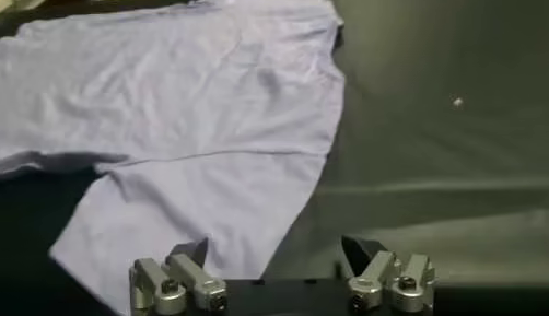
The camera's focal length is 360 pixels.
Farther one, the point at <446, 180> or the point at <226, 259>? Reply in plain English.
The point at <446, 180>.
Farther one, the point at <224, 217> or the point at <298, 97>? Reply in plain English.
The point at <298, 97>.
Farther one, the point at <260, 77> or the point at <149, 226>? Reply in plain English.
The point at <260, 77>.
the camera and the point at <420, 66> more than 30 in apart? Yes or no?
no
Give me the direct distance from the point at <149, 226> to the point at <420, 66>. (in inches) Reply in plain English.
Straight line: 14 in.
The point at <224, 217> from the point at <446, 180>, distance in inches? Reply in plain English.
7 in or so.
